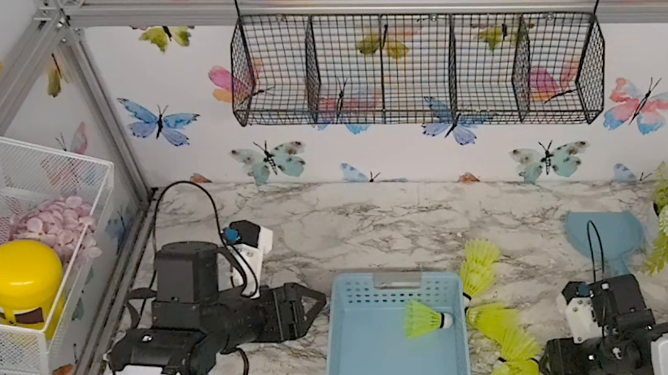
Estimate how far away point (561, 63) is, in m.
1.00
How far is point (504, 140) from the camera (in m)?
1.18
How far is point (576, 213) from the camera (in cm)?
120.4
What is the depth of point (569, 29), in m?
0.96
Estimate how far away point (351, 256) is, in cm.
113.8
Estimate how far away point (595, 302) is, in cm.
80.0
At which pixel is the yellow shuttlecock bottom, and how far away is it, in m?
(419, 317), 0.997 m
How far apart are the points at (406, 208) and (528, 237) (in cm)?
24.4
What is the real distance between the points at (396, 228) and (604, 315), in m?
0.49
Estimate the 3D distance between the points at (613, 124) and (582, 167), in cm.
11.1
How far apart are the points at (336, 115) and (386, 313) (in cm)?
38.1
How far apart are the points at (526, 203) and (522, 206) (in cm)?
1.2
